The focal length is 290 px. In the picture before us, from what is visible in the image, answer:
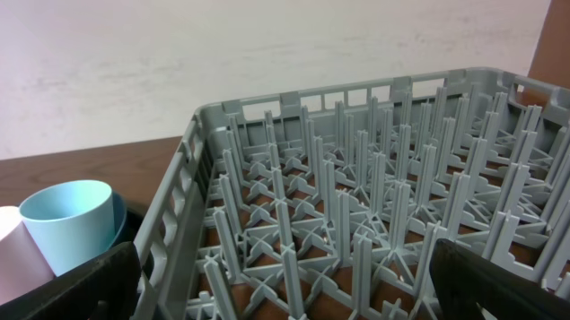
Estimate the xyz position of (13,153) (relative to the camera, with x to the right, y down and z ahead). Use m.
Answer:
(-0.577, -0.013, 0.608)

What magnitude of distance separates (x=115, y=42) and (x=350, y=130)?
0.445m

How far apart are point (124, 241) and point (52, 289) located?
0.269m

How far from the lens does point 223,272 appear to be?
0.205 meters

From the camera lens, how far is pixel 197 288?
28.4 centimetres

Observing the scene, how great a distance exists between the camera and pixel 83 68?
1.760ft

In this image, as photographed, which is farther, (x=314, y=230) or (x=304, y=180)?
(x=304, y=180)

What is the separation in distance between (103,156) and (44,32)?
236 millimetres

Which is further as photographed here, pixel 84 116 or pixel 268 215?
pixel 84 116

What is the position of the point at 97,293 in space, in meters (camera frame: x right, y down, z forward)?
(-0.049, 0.035, 0.076)

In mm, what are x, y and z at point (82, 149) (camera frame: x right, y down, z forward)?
(-434, -23, 615)

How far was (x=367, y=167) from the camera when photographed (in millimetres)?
381

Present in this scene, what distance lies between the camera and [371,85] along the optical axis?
1.525 feet

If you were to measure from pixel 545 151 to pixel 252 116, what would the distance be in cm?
42.5

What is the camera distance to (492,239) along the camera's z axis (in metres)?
0.259

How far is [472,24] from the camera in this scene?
1.810 feet

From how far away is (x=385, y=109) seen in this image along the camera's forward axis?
454 mm

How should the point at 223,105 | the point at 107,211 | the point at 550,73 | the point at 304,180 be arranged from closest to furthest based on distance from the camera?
the point at 107,211 < the point at 304,180 < the point at 223,105 < the point at 550,73

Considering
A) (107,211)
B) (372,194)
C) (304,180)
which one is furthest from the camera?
(304,180)

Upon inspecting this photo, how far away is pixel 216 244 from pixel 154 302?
122 mm

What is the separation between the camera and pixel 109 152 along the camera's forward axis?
1.926 feet

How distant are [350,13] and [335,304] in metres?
0.482
